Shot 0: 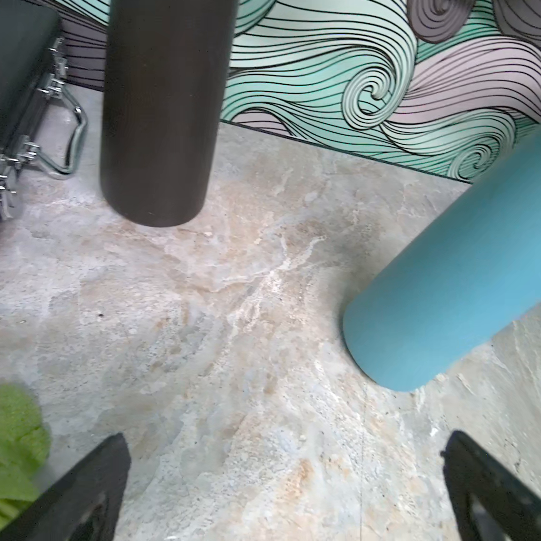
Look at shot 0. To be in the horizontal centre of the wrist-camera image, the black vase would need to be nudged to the right.
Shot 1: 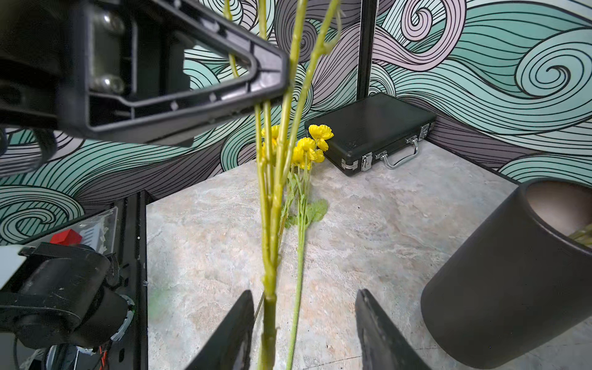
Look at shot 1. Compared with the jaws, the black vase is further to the right in the image.
